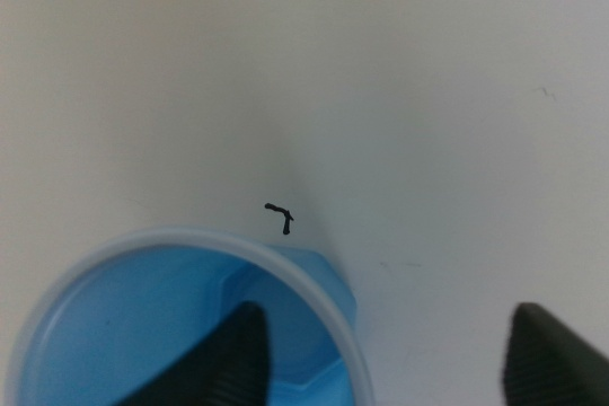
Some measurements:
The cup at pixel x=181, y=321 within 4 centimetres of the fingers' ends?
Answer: nope
